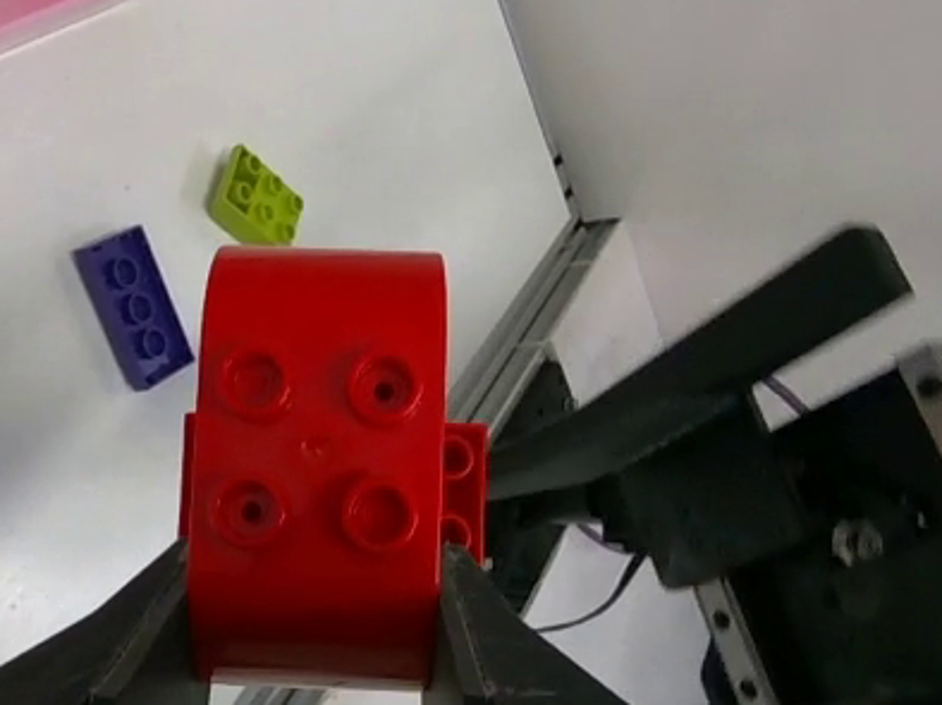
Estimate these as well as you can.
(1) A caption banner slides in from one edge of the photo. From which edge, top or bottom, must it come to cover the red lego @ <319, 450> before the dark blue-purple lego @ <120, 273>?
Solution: bottom
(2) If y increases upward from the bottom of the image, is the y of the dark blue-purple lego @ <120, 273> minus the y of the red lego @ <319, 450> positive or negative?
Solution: positive
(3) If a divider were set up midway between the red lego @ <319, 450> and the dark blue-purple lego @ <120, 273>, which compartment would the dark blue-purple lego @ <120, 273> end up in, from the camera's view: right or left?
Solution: left
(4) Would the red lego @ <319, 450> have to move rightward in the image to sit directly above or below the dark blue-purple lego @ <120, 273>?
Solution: no
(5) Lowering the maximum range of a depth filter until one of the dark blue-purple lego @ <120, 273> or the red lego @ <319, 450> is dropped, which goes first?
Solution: the dark blue-purple lego
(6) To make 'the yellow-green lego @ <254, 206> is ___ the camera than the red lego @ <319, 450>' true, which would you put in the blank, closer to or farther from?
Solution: farther from
